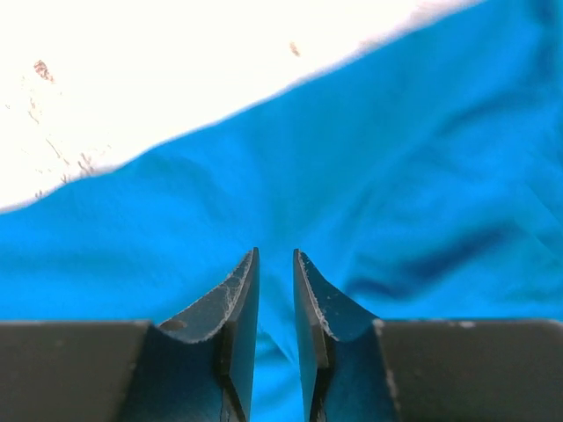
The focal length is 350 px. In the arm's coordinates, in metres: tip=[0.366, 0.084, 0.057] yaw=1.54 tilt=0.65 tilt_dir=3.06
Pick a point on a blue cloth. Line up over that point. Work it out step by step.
Blue cloth: at (409, 167)
Going straight down, the gripper lands at: (272, 232)
Error right in the picture ~ 0.075 m
Error up in the picture ~ 0.035 m
Picture right, in the arm's axes = (cos(yaw), sin(yaw)) = (cos(1.54), sin(1.54)) = (0.031, 1.000)
Picture up, in the arm's axes = (-sin(yaw), cos(yaw)) = (-1.000, 0.031)
Move = error right * picture right + error up * picture up = 0.075 * (0.031, 1.000) + 0.035 * (-1.000, 0.031) = (-0.033, 0.076) m
Goal = tip + move = (0.366, 0.084) + (-0.033, 0.076) = (0.333, 0.160) m
Length of the move = sqrt((-0.033)**2 + 0.076**2) = 0.083 m
Lined up already (within 0.02 m)? 0.083 >= 0.02, so no
